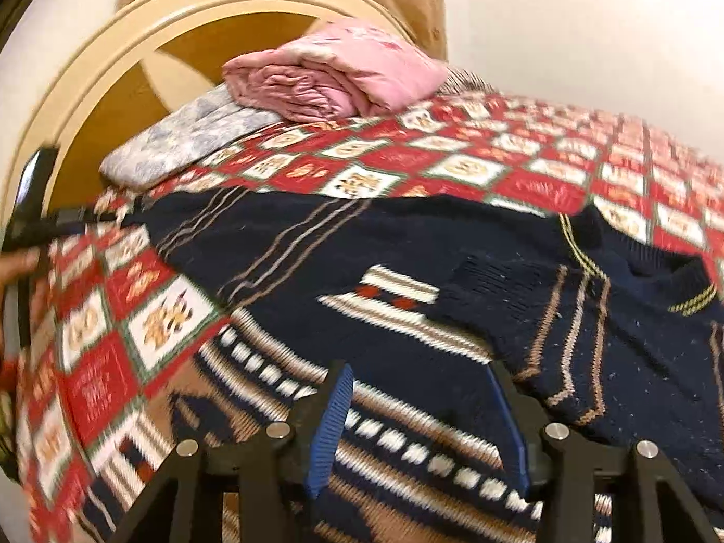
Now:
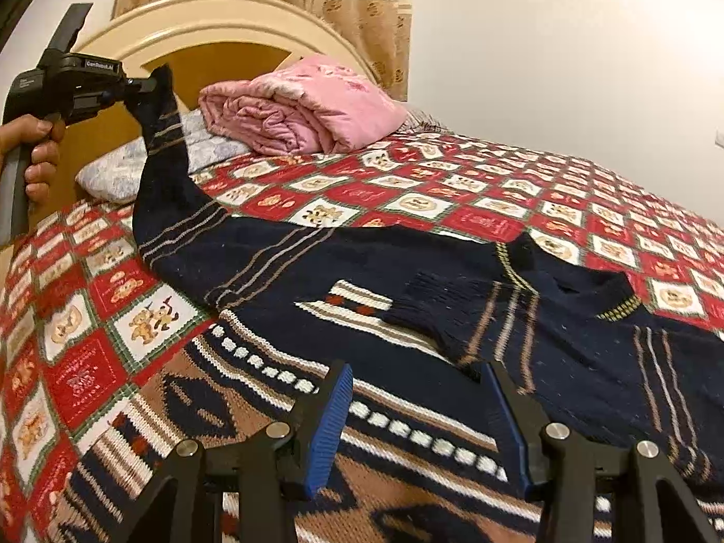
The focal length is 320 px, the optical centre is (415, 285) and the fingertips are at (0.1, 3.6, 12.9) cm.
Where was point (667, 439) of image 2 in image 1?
out of view
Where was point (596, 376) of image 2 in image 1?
[672, 390]
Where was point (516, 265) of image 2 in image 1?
[582, 244]
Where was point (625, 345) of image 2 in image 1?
[701, 347]
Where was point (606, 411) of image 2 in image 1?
[679, 435]
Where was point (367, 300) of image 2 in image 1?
[407, 290]
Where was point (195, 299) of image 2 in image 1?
[210, 293]
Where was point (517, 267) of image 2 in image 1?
[583, 246]
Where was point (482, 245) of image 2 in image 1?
[541, 217]
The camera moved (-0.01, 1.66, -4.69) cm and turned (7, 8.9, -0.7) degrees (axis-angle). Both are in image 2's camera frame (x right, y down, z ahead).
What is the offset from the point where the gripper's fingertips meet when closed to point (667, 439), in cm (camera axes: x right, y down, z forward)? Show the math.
In image 1: out of view, so can't triangulate
Depth ≈ 14.7 cm
Right of the camera ≈ 17.1 cm
Down from the camera ≈ 10.4 cm
From the fingertips = (right, down, depth) - fingertips = (17.1, 10.4, 14.7) - (0.1, 3.6, 12.9) = (17.0, 6.8, 1.8) cm
Would the fingertips close on that exact spot? no
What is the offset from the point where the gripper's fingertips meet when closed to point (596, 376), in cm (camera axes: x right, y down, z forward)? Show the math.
In image 1: (672, 390)
Lens distortion: too large to triangulate
Depth ≈ 20.3 cm
Right of the camera ≈ 13.4 cm
Down from the camera ≈ 6.8 cm
From the fingertips = (right, down, depth) - fingertips = (13.4, 6.8, 20.3) - (0.1, 3.6, 12.9) = (13.3, 3.2, 7.4) cm
Would the fingertips close on that exact spot? no
